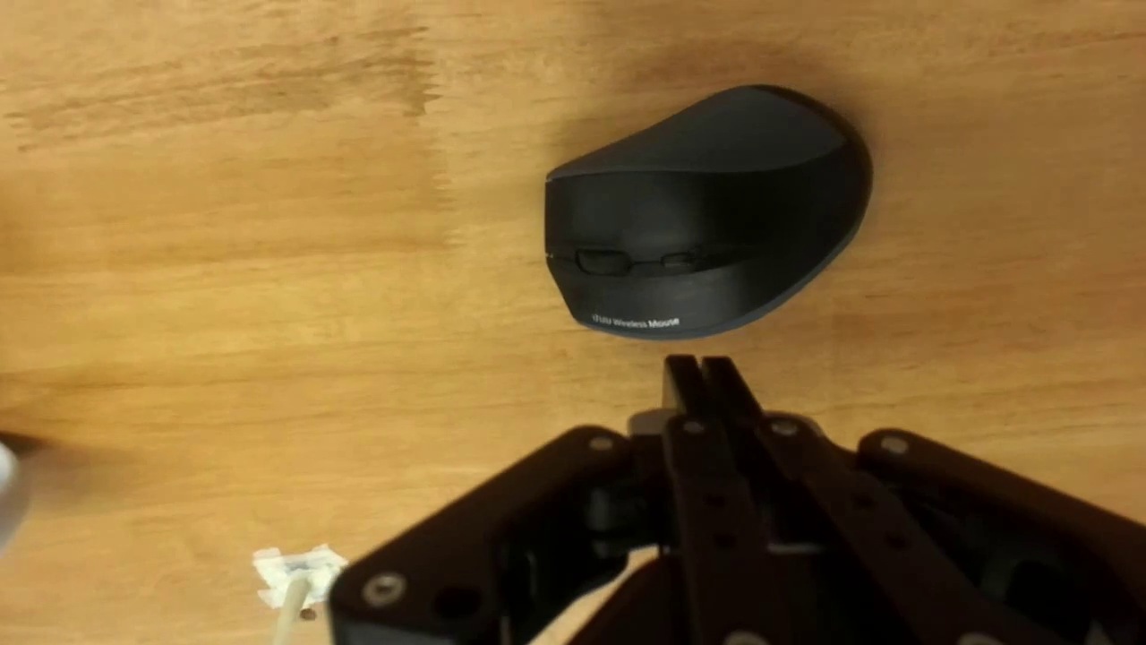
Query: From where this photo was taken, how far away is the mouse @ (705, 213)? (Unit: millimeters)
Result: 185 mm
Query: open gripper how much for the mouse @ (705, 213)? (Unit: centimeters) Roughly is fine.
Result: 7 cm
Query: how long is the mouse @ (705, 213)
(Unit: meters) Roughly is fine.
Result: 0.10 m
